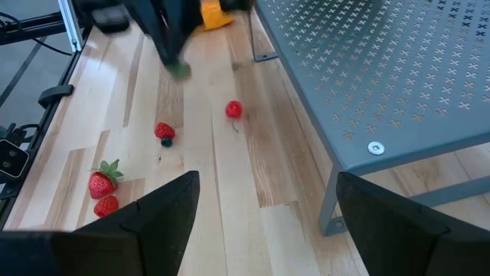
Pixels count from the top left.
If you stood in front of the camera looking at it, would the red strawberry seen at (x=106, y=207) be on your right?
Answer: yes
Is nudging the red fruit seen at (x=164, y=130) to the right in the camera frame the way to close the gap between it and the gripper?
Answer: yes
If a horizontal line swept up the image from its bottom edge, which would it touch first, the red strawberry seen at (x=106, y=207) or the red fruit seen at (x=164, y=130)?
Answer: the red strawberry
